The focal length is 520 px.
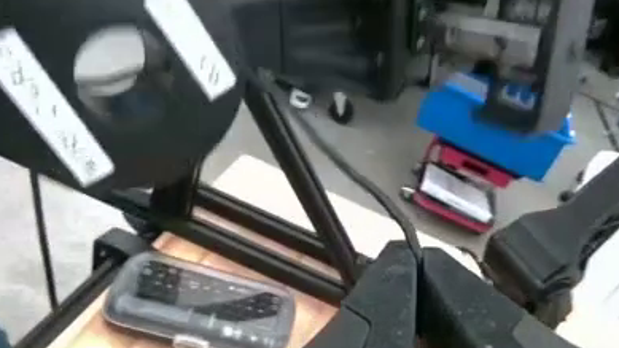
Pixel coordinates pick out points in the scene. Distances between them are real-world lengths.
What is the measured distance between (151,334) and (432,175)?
177.8cm

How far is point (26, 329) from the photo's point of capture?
1251 millimetres

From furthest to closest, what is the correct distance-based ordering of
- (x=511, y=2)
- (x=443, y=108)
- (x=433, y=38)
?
(x=443, y=108) → (x=433, y=38) → (x=511, y=2)

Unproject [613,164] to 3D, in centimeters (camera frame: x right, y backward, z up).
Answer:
(27.2, -43.1, 0.9)

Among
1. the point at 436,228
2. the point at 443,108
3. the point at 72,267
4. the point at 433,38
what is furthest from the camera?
the point at 436,228

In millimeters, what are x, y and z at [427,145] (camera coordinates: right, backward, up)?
(597, -2547, 144)

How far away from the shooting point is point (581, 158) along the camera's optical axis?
9.866 ft

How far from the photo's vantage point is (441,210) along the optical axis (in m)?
2.029

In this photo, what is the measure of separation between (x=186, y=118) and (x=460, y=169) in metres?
2.001

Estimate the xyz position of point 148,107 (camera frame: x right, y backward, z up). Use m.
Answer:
(-0.044, -0.148, 0.018)

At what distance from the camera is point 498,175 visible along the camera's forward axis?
6.504 feet

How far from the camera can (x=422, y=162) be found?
2231 millimetres

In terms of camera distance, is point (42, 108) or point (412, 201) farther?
point (412, 201)

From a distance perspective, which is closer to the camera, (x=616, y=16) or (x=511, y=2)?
(x=511, y=2)

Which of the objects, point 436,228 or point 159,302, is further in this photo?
point 436,228

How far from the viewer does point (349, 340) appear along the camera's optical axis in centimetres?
6.4

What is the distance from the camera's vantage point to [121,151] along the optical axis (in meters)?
0.148

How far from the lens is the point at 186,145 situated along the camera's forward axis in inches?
6.17

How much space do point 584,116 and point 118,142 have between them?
413.7 cm

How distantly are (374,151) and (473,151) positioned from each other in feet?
1.845

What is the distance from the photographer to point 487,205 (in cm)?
204.0

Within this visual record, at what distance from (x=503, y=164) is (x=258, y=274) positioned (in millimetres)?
1570

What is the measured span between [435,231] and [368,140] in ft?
2.002
